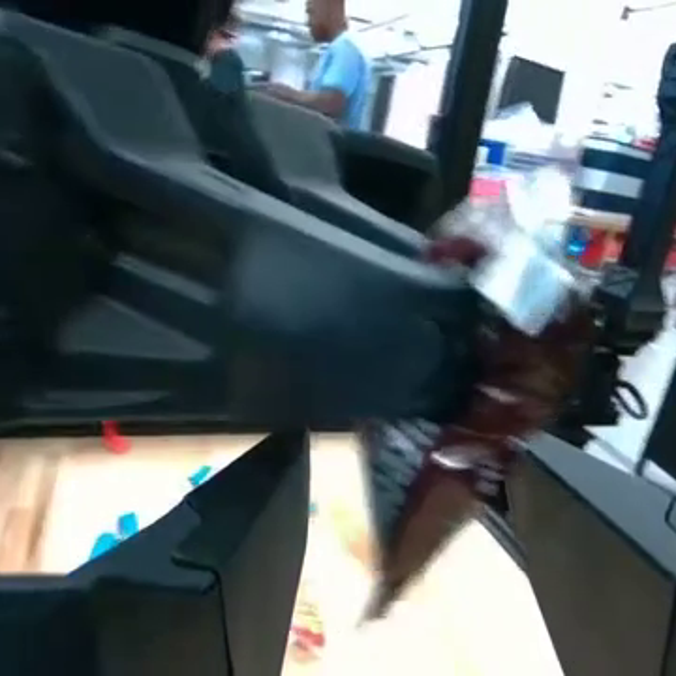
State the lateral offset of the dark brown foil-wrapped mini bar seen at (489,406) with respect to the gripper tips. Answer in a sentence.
That's 6 millimeters right.
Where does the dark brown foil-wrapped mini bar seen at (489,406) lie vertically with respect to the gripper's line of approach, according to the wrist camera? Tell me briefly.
24 millimeters up in the wrist view.
